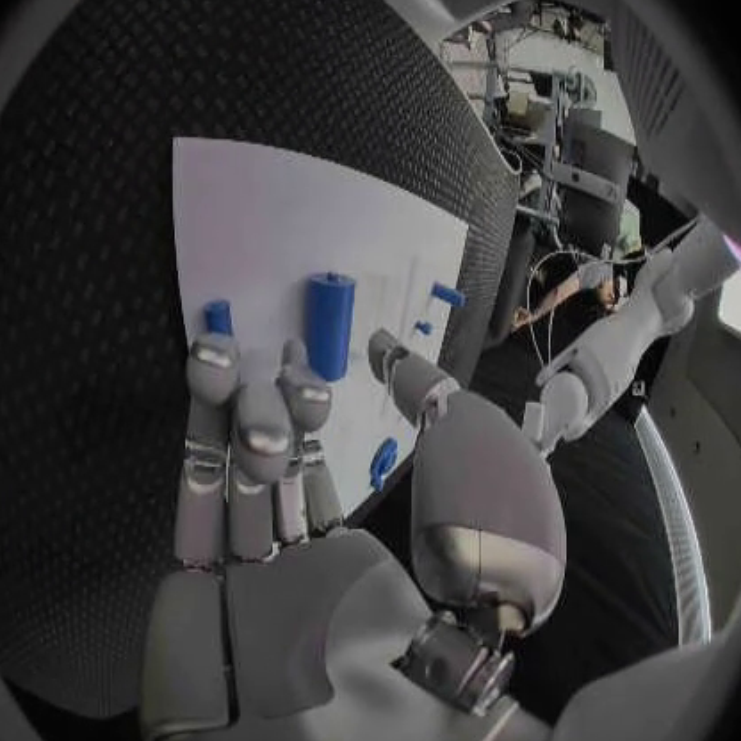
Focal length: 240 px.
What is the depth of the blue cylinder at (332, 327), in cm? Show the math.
True span ~ 3.3 cm
Edge pixels: (302, 326), (350, 328)
Span in pixels = sqrt((350 - 302)**2 + (328 - 326)**2) = 48 px
Depth = focal length * true span / span in pixels = 240 * 3.3 / 48 = 16.5 cm
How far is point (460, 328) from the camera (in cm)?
45.9
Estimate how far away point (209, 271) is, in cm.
11.1
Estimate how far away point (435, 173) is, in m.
0.21
